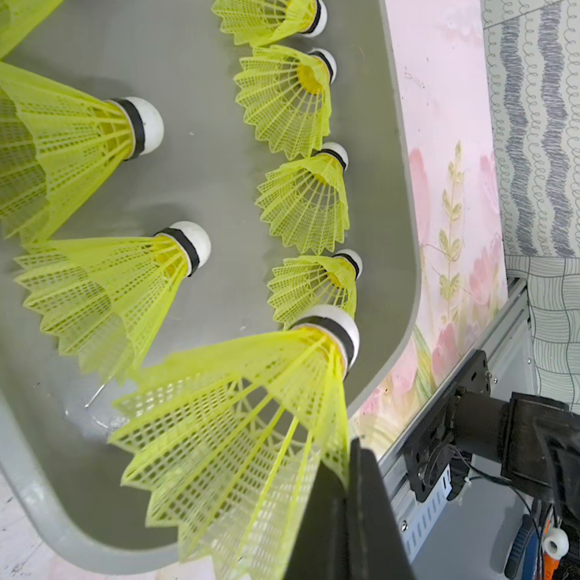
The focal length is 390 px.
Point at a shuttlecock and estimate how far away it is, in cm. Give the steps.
Position in the image: (17, 148)
Edge pixels: (7, 235), (50, 80)
Apparent size = √((50 - 7)² + (235 - 80)²) = 161 px
Actual size ≈ 6.7 cm
Depth = focal length · actual size / apparent size = 390 · 6.7 / 161 = 16.2 cm
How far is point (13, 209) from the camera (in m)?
0.167
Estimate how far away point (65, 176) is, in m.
0.143
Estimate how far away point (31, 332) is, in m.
0.174
